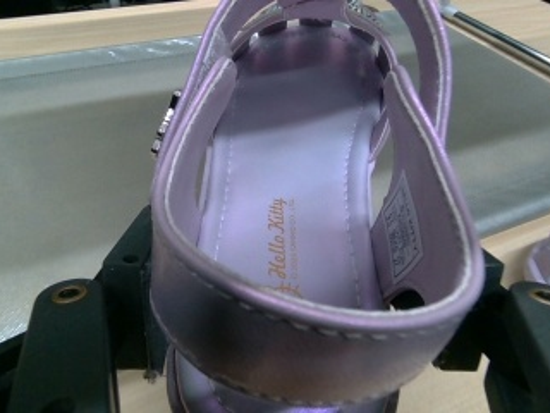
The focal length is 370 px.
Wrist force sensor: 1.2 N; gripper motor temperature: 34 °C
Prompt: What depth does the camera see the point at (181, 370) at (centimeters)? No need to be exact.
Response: It's about 8 cm away.

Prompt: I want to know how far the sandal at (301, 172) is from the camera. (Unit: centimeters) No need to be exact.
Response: Its depth is about 12 cm.

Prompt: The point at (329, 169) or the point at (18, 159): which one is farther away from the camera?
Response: The farther one is the point at (18, 159).

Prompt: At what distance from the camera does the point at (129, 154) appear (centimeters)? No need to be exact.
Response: Its depth is about 22 cm.

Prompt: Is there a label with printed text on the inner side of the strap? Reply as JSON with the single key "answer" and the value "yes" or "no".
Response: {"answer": "yes"}

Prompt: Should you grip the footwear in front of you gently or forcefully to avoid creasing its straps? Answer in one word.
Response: Gently

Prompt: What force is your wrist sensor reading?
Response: 1.2 N

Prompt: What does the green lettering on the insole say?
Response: The lettering on the insole is gold rather than green, and it reads "Hello Kitty".

